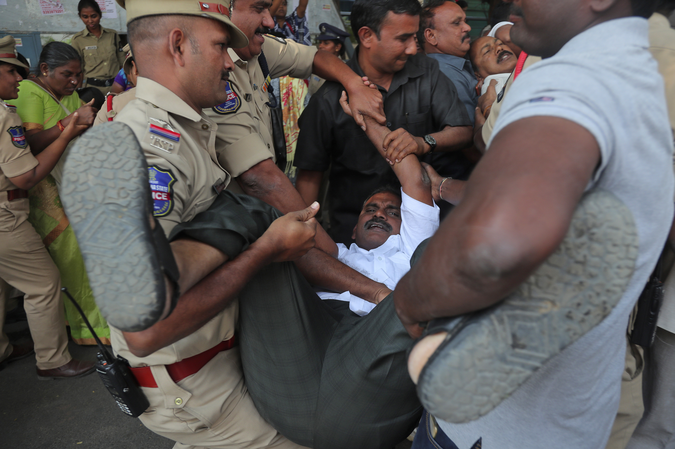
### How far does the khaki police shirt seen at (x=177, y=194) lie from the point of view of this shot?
approximately 40.8 inches

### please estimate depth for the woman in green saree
approximately 89.8 inches

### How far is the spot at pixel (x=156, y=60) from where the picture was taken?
approximately 45.4 inches

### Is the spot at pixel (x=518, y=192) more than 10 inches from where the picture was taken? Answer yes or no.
yes

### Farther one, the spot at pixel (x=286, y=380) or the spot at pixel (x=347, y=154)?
the spot at pixel (x=347, y=154)

